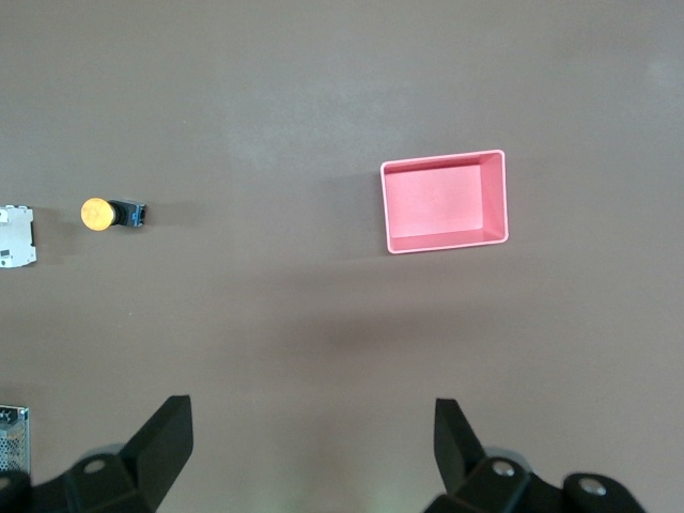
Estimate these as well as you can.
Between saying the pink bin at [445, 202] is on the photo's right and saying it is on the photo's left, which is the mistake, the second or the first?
The second.
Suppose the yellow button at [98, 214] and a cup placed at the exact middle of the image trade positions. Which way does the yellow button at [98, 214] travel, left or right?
Right.
